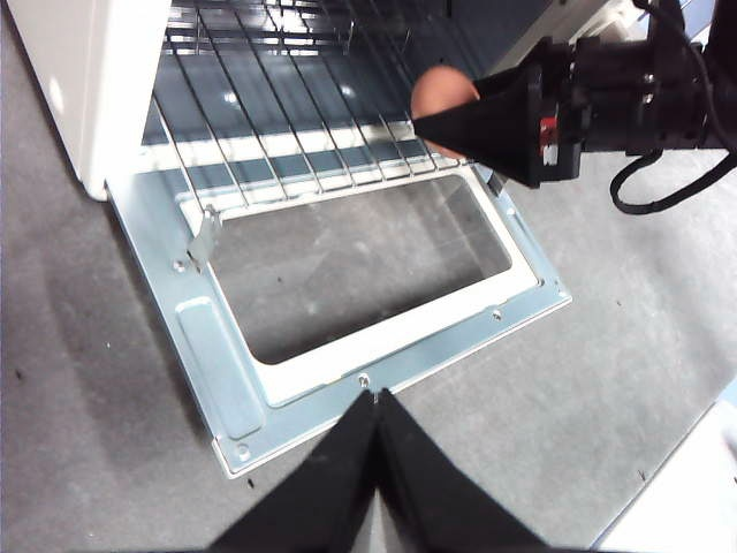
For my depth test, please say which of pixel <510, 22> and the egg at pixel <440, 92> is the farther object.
Pixel <510, 22>
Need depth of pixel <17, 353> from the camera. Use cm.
Approx. 25.3 centimetres
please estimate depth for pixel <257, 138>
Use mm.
Approx. 329 millimetres
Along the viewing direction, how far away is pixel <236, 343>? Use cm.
Approx. 26.9 centimetres
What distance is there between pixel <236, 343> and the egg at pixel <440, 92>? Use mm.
Approx. 202 millimetres
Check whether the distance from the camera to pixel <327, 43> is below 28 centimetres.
No
